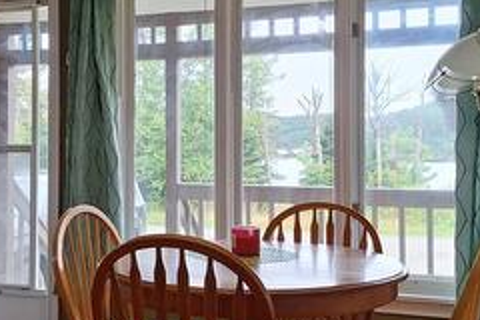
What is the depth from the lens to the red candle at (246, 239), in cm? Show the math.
Opposite edges: (246, 225), (246, 257)
Actual size across the view ≈ 11.8 cm
Size in the image = 257 − 225 = 32 px
Focal length ≈ 660 px
Distance = focal length × actual size / size in the image = 660 × 11.8 / 32 = 243.4 cm
